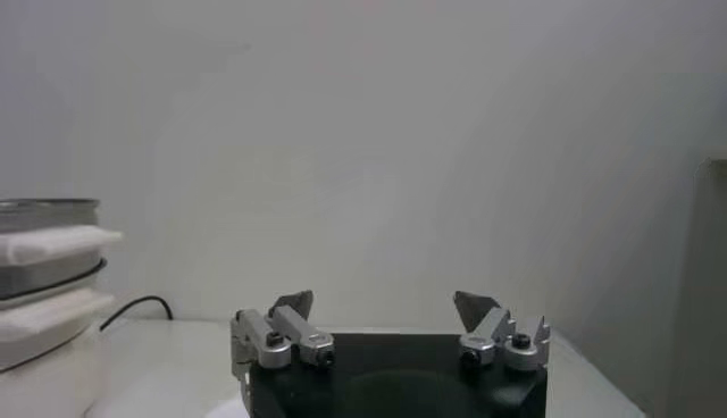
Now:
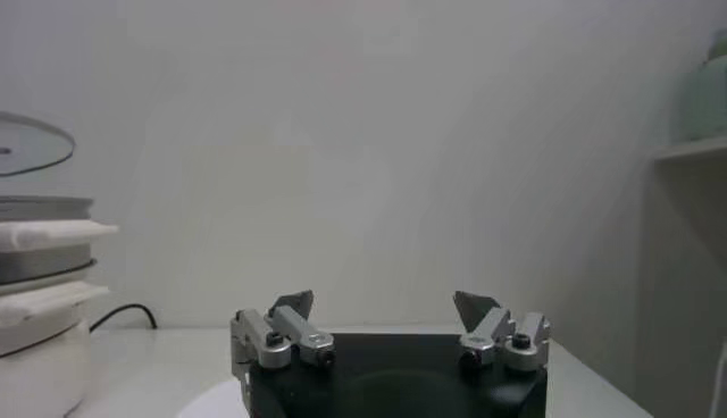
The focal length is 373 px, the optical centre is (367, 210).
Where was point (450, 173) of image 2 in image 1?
[475, 169]
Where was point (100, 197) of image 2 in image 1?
[116, 187]
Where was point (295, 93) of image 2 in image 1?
[312, 81]
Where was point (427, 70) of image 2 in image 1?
[454, 57]
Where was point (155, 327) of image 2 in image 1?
[171, 319]
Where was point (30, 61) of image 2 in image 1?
[44, 48]
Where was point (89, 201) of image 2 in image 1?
[94, 202]
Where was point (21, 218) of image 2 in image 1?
[20, 228]
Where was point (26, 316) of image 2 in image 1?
[26, 333]
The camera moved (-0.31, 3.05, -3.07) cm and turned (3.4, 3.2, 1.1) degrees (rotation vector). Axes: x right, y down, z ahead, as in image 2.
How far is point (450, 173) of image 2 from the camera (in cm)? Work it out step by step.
Match in image 1: (475, 169)
Lens distortion: small
Without the rotation = (475, 169) rotated by (-3.4, -3.2, -1.1) degrees = (452, 190)
Disparity in y = 190 - 173 = 17 px
Pixels from centre = 190 - 210 = -20 px
Depth = (focal length · move down - pixels from centre · move ahead) / disparity = (373 · 3.05 - (-20) · (-3.07)) / 17 = (1137.65 - 61.4) / 17 = 1076.25 / 17 = 63.3 cm
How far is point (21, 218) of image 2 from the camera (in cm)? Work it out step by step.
Match in image 1: (20, 228)
Lens distortion: small
Without the rotation = (20, 228) rotated by (-3.4, -3.2, -1.1) degrees = (-22, 259)
Disparity in x = -22 - 21 = -43 px
Pixels from centre = -22 - 367 = -389 px
Depth = (focal length · move right - pixels from centre · move ahead) / disparity = (373 · (-0.31) - (-389) · (-3.07)) / (-43) = (-115.63 - 1194.23) / (-43) = -1309.86 / (-43) = 30.5 cm
